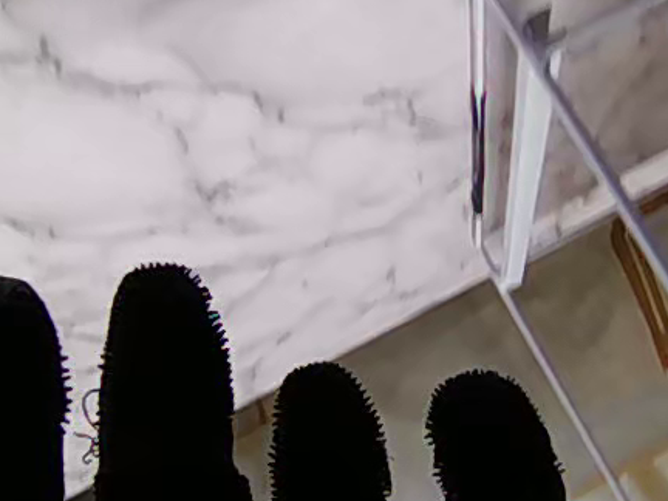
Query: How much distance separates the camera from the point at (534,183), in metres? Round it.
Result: Around 0.34m.
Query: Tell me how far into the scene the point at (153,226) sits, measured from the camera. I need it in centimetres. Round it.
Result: Looks like 29cm.
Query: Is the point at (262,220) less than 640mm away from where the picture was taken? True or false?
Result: True.
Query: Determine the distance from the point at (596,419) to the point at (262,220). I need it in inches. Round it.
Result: approx 18in
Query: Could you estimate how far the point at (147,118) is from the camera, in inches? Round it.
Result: Around 9in.
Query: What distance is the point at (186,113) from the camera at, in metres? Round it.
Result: Approximately 0.24m.
